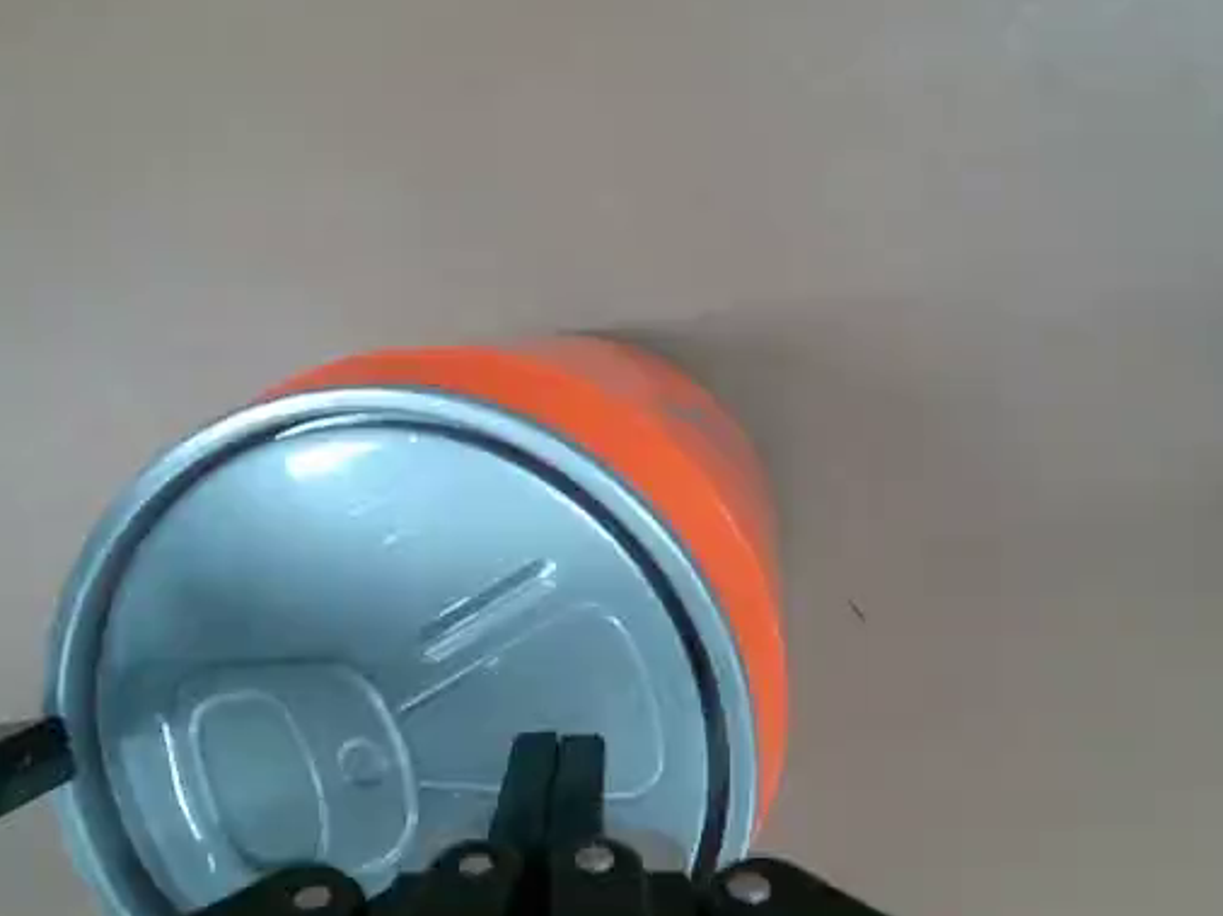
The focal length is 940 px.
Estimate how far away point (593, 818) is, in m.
0.122
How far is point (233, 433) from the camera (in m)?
0.201
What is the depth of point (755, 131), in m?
0.379
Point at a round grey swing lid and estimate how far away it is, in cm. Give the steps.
Pixel: (358, 588)
Opposite edges: (51, 683), (713, 607)
Size in pixels = √((713 − 51)² + (683 − 607)²) = 666 px
True size ≈ 14.8 cm
Distance from the camera = focal length × true size / size in pixels = 940 × 14.8 / 666 = 20.9 cm
